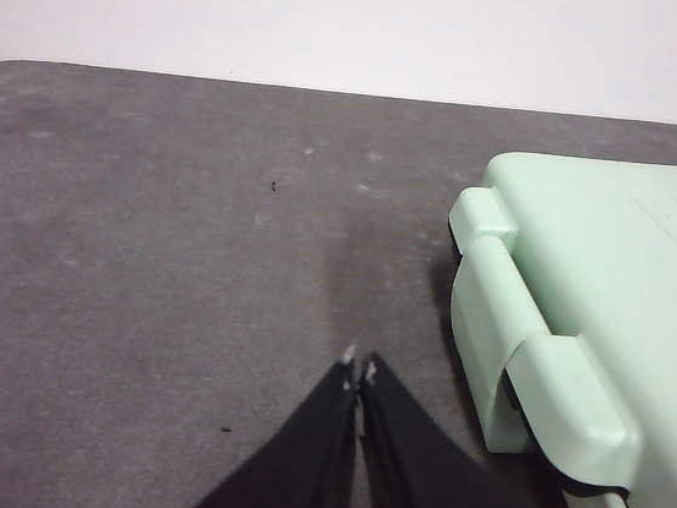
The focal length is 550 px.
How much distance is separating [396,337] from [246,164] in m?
0.240

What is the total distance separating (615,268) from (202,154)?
0.366m

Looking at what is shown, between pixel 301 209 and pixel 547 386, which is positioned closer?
pixel 547 386

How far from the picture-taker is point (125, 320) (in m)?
0.309

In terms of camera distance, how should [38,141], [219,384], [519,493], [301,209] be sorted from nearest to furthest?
[519,493] → [219,384] → [301,209] → [38,141]

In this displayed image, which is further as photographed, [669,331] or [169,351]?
[169,351]

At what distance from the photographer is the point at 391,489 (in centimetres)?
7.7

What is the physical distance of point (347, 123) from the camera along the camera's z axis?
0.605 m

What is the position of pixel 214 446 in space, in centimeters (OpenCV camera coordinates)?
(-5.4, 8.4, 24.9)

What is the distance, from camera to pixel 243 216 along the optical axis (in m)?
0.415

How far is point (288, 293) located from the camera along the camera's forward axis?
13.54 inches

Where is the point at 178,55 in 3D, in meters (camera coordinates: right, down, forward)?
(-0.192, -0.238, 0.670)

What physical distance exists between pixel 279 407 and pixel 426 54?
537 mm

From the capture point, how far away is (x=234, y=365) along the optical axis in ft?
0.949

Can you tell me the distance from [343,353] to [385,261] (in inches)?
3.88

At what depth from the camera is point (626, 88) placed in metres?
0.712

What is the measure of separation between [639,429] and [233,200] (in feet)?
1.078

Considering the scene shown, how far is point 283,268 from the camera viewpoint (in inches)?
14.35

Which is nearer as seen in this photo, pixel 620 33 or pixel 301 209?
pixel 301 209

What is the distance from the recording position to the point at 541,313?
0.776 feet

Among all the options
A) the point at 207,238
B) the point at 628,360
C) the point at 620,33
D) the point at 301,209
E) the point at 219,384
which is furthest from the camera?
the point at 620,33

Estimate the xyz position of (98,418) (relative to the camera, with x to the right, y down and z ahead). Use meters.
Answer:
(-0.107, 0.073, 0.256)

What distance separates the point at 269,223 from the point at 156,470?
0.684 ft
